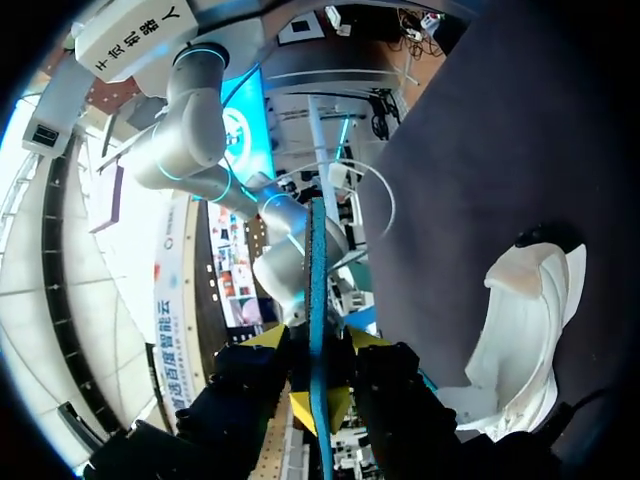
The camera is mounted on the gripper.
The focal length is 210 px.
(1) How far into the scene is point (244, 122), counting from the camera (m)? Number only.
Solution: 1.237
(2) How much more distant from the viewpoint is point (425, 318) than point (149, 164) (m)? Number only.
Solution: 0.203
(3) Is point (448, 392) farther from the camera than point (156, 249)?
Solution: no
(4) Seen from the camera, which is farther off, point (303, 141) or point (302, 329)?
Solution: point (303, 141)
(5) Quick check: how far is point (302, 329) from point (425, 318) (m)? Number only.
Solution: 0.349
